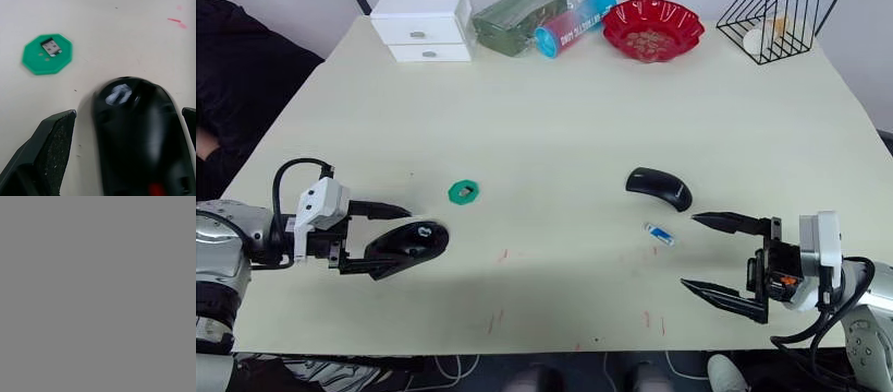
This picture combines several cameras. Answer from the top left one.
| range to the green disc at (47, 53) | 16.2 centimeters |
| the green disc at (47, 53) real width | 5.0 centimeters |
